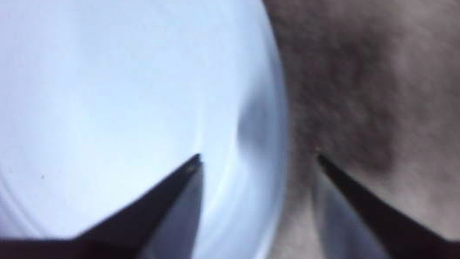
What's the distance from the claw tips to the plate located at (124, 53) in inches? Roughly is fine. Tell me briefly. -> Around 3 inches to the plate.
